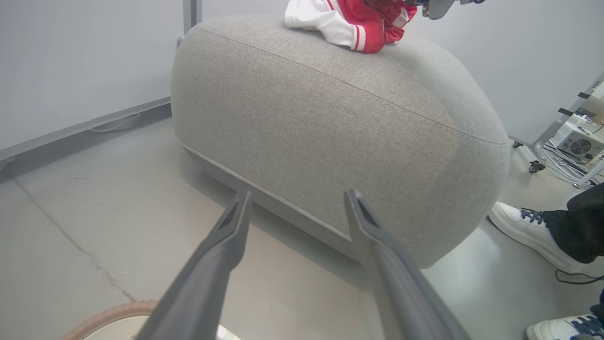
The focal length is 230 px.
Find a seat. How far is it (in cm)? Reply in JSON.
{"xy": [330, 132], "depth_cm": 29.8}
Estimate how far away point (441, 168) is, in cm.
26.5
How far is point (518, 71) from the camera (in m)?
0.91
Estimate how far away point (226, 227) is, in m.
0.08
